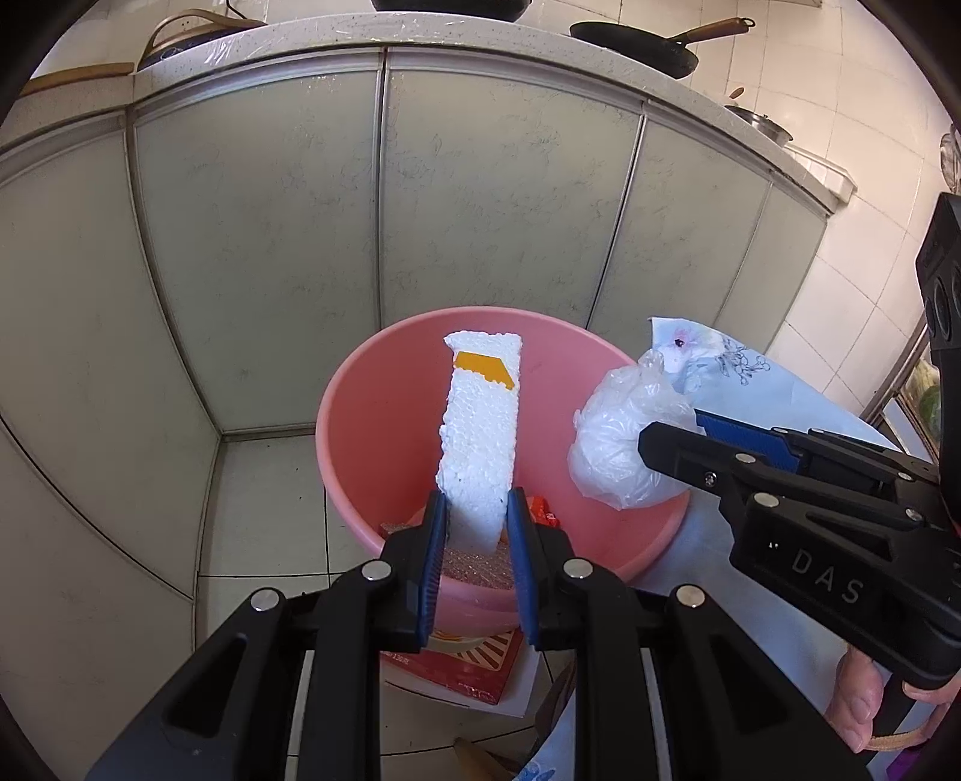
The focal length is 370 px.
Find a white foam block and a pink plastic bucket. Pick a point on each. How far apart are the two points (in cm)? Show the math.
White foam block: at (478, 432), depth ≈ 13.3 cm
Pink plastic bucket: at (385, 399), depth ≈ 26.2 cm
Offset in the image plane ≈ 6.9 cm
Depth offset = 26.2 − 13.3 = 12.9 cm
Total distance = √(offset in the image plane² + depth offset²) = √(6.9² + 12.9²) = 14.6 cm
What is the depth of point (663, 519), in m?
0.169
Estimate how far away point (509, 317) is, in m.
0.285
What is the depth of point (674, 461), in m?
0.115
